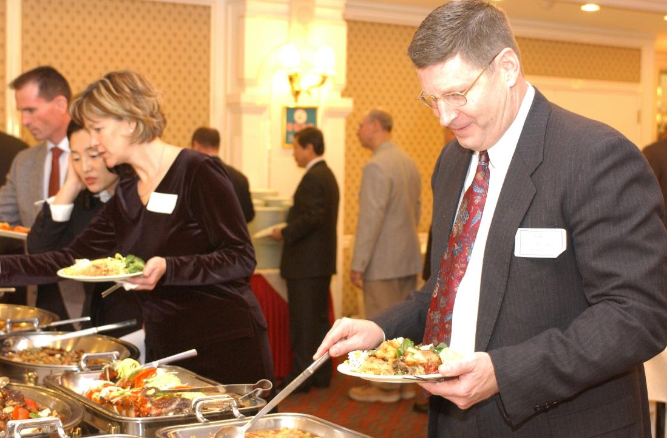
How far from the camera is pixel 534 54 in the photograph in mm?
7799

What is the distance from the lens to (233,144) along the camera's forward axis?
6217 mm

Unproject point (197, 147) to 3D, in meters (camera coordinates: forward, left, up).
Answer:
(5.30, 0.82, 0.43)

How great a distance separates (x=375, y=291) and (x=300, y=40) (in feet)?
6.63

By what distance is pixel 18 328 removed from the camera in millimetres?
2617

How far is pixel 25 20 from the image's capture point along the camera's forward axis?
18.6 ft

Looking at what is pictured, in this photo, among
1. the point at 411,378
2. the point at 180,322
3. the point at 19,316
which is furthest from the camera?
the point at 19,316

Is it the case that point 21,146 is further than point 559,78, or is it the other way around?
point 559,78

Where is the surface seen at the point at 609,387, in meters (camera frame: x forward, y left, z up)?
(1.45, -0.46, -0.28)

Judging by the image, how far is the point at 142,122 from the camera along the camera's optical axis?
2.44m

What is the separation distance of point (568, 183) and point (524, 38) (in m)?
6.67

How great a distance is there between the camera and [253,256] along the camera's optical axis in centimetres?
244

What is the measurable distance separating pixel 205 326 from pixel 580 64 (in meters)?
6.50

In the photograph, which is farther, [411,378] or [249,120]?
[249,120]

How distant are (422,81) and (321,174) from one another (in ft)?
11.9

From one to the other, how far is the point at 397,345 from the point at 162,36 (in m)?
5.08

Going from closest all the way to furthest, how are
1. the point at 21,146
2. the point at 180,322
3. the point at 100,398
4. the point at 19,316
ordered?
the point at 100,398 → the point at 180,322 → the point at 19,316 → the point at 21,146

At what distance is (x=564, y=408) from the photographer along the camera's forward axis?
1429 mm

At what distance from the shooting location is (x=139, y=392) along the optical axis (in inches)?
72.5

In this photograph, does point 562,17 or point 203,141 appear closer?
point 203,141

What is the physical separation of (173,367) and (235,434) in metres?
0.48

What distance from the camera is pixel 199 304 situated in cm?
240

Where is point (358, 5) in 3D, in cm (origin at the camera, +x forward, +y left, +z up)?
(683, -19, 166)
